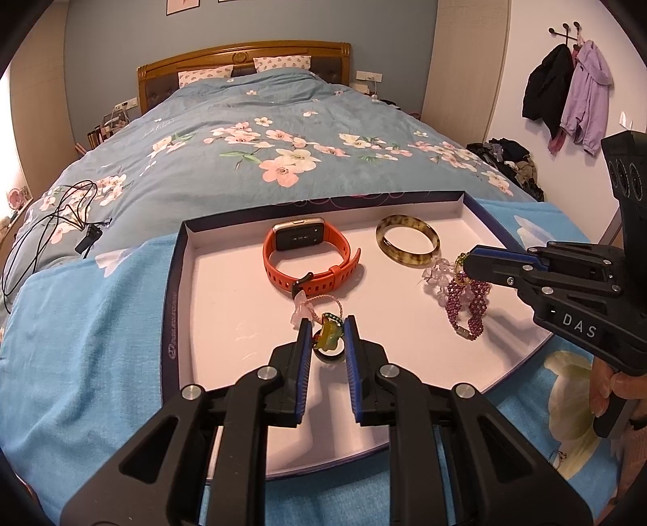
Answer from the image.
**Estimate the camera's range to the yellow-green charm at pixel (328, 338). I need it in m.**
Approximately 0.131 m

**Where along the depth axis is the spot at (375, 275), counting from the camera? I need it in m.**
Approximately 0.192 m

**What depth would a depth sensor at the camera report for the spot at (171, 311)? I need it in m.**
Approximately 0.127 m

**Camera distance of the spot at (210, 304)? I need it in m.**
Approximately 0.162 m

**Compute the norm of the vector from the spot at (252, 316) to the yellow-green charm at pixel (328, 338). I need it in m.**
Approximately 0.058 m

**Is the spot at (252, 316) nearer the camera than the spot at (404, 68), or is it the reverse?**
The spot at (252, 316)

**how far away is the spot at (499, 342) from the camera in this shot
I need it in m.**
Approximately 0.151 m

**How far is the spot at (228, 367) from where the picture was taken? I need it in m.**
Approximately 0.132 m

